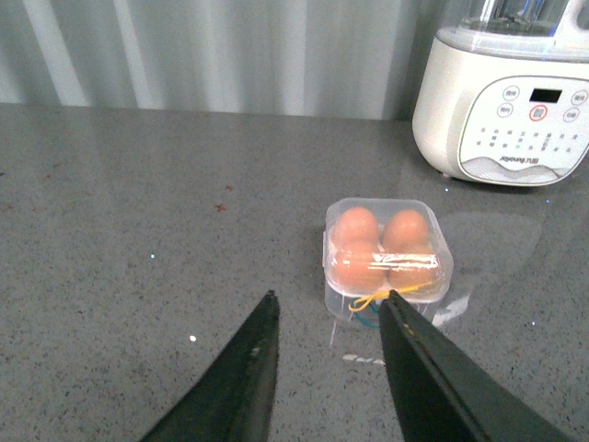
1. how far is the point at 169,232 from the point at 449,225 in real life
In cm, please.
31.8 cm
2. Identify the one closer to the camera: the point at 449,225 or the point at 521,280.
the point at 521,280
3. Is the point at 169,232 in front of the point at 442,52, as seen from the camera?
yes
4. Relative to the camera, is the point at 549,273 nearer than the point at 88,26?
yes
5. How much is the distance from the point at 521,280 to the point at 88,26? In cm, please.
76.1 cm
